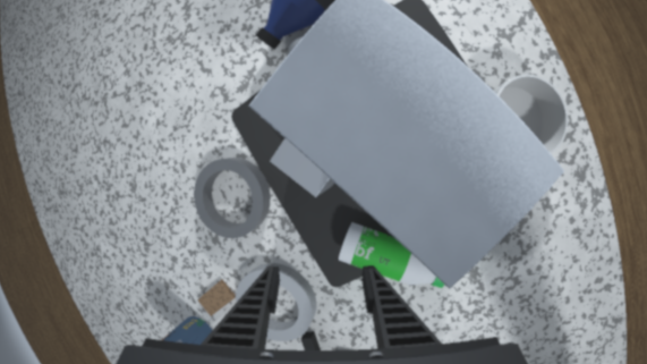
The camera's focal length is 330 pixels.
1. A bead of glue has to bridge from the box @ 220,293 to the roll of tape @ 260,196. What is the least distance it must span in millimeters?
approx. 80 mm
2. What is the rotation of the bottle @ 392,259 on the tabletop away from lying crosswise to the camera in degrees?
approx. 17 degrees
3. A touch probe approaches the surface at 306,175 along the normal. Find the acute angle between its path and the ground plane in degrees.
approx. 90 degrees
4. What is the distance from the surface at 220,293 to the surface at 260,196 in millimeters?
approx. 176 mm
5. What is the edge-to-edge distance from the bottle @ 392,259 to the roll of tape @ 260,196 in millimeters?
approx. 109 mm
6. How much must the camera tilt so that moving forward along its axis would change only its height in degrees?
approx. 16 degrees
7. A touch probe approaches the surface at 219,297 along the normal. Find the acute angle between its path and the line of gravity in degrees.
approx. 0 degrees
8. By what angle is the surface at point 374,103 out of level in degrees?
approx. 0 degrees
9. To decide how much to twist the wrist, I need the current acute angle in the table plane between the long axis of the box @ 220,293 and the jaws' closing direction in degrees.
approx. 41 degrees
